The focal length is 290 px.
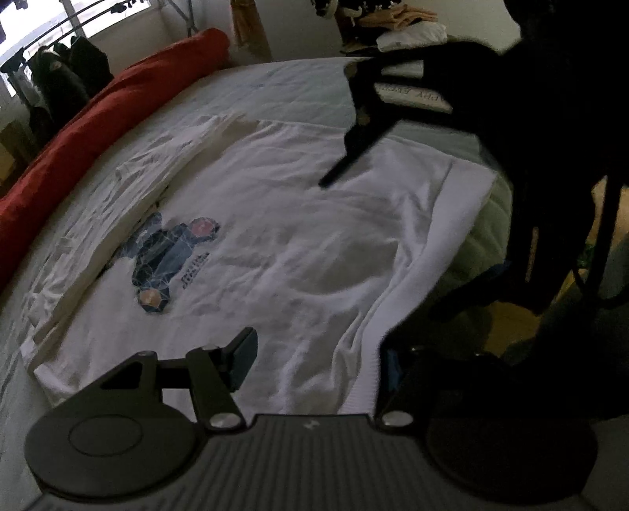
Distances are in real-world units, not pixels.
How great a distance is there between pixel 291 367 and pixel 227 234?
0.448 feet

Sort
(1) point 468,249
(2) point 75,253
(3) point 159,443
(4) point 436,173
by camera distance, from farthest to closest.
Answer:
(2) point 75,253 → (4) point 436,173 → (1) point 468,249 → (3) point 159,443

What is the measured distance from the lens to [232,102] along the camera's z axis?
0.458 m

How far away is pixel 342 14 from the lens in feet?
2.659

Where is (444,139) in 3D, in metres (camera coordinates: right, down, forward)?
(0.142, -0.135, 0.273)

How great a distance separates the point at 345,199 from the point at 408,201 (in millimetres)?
54

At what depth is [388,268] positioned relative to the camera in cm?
20.0

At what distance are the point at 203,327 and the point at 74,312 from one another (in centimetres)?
19.2

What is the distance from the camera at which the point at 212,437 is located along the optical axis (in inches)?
2.10

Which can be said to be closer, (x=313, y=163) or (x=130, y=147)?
(x=313, y=163)

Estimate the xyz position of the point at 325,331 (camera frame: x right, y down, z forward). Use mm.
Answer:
(7, 43, 182)

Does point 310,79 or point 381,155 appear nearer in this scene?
point 381,155

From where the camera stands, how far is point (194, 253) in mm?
248

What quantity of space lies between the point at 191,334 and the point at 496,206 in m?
0.268

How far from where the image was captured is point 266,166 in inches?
11.78

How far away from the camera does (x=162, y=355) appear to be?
19.4 centimetres

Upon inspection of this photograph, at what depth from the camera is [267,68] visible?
566 millimetres

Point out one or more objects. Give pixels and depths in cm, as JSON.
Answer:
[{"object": "white shirt", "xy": [314, 235], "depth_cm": 23.0}]
